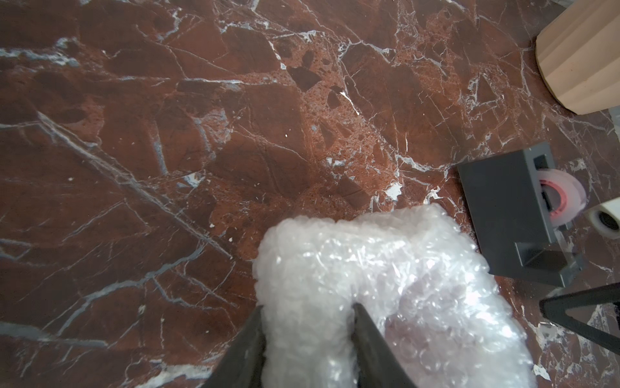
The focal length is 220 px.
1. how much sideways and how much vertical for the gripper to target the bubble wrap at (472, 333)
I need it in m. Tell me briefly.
Roughly 0.072m to the right and 0.006m down.
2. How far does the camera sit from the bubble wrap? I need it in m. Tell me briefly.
0.095m from the camera.
